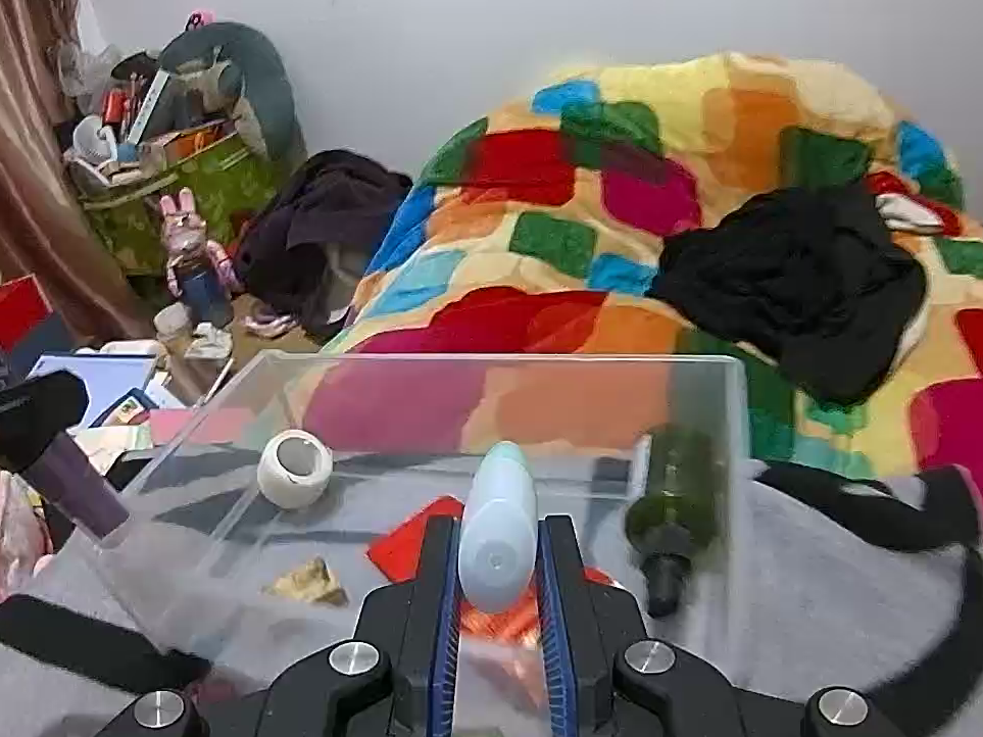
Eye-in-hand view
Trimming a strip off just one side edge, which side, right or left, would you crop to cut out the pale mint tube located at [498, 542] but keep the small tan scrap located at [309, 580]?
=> right
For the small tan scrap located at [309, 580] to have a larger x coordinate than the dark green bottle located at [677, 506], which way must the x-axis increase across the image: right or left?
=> left
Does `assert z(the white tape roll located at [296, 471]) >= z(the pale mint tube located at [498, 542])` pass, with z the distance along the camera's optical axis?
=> yes
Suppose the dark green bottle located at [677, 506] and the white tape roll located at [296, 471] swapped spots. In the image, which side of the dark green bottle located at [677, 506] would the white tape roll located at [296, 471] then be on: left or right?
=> right
